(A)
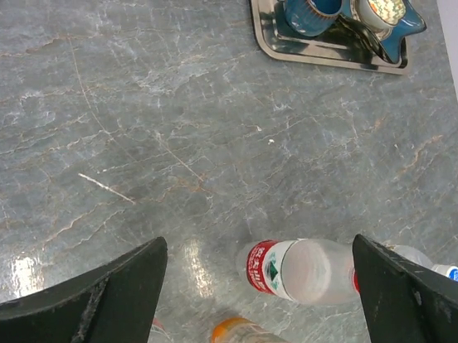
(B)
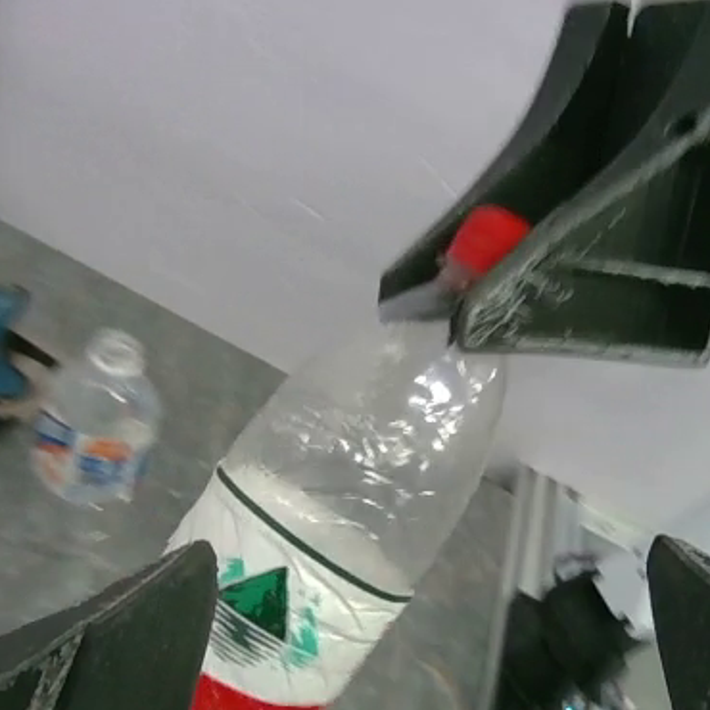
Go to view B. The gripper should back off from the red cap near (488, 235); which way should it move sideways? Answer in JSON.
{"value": "left"}
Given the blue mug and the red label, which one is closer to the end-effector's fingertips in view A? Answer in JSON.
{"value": "red label"}
